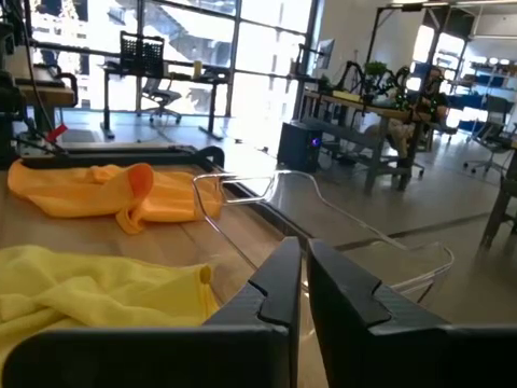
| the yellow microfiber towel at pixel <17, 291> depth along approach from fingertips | 7.2 in |
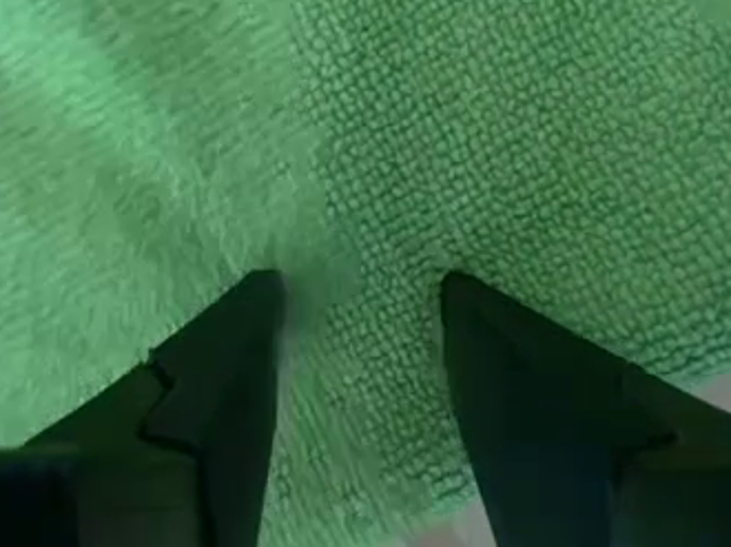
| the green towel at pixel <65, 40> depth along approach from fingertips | 0.5 in |
